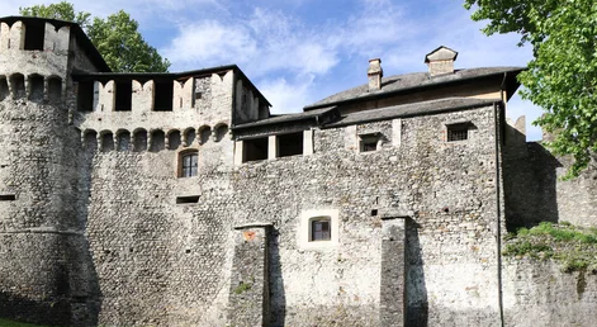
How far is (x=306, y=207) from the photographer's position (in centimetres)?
2457

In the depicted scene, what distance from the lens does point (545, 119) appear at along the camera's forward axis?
65.8 ft

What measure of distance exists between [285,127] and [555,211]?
1119 cm

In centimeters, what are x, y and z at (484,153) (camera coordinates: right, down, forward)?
(662, -34, 2215)

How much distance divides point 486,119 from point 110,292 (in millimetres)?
16939

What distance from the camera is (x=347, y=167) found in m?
24.3

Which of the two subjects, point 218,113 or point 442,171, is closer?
point 442,171

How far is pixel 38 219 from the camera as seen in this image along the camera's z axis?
86.6 feet

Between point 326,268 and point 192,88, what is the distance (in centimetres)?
1045

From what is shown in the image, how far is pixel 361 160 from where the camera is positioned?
24.2 m

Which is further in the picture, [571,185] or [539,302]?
[571,185]

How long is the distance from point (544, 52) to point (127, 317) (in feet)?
62.7

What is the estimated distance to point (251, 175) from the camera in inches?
1025

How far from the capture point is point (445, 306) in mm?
21280

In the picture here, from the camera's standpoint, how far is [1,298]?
25.1m

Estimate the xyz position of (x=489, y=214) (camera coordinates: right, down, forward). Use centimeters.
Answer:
(660, 177, 2150)

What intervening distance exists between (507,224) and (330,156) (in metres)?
7.15

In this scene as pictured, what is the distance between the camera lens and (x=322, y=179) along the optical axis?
24611mm

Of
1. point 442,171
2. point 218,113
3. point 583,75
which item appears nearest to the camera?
point 583,75

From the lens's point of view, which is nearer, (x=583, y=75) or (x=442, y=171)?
(x=583, y=75)

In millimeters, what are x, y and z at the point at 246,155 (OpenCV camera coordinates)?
(-2277, -360, 26965)

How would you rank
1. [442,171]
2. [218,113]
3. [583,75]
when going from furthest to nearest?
[218,113]
[442,171]
[583,75]

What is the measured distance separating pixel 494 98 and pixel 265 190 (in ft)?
34.3
